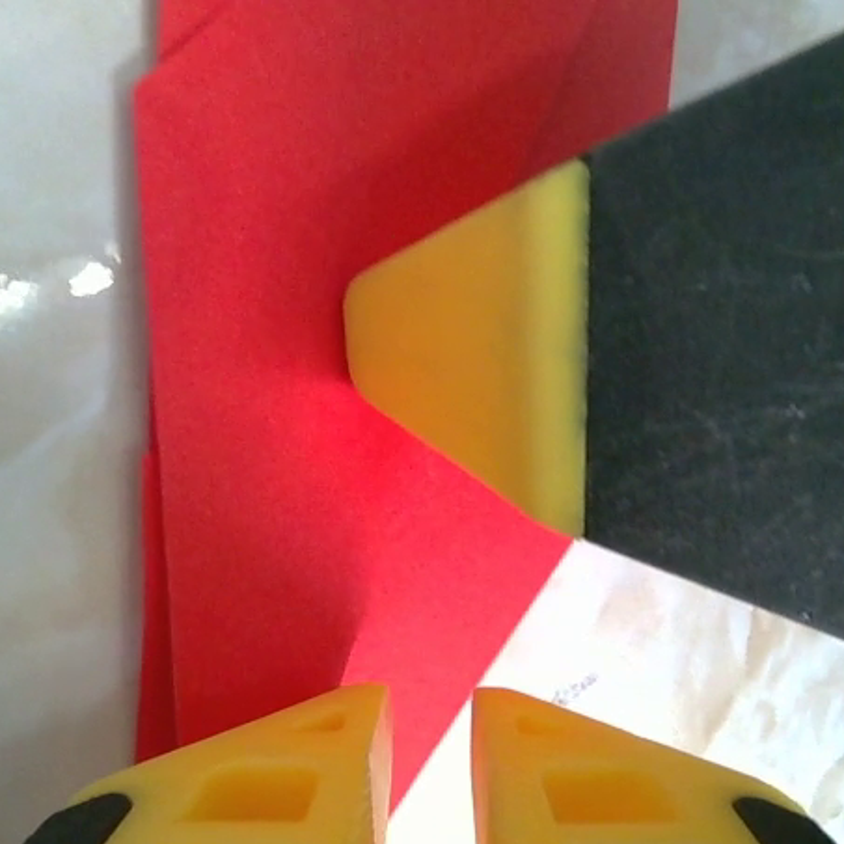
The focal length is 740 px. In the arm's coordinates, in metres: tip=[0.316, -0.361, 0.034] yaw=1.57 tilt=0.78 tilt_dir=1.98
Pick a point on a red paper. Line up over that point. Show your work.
Red paper: pixel (313, 135)
Going straight down, the gripper lands at: (355, 674)
Offset right in the picture ~ -0.006 m
Offset up in the picture ~ 0.073 m
Picture right, in the arm's axes = (cos(yaw), sin(yaw)) = (cos(1.57), sin(1.57)) = (0.001, 1.000)
Picture up, in the arm's axes = (-sin(yaw), cos(yaw)) = (-1.000, 0.001)
Move = offset right * picture right + offset up * picture up = -0.006 * (0.001, 1.000) + 0.073 * (-1.000, 0.001) = (-0.073, -0.006) m
Target = tip + move = (0.316, -0.361) + (-0.073, -0.006) = (0.243, -0.367) m
Distance to move = sqrt((-0.073)**2 + (-0.006)**2) = 0.073 m
Lined up already (within 0.02 m)? 0.073 >= 0.02, so no
